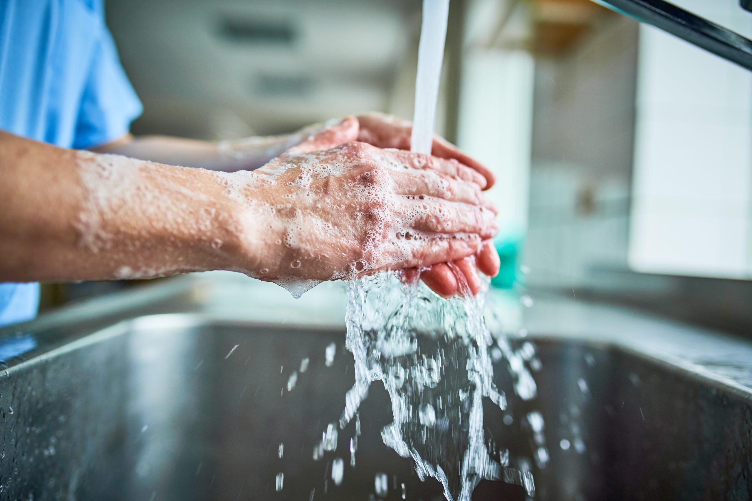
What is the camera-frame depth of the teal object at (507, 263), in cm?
132.7
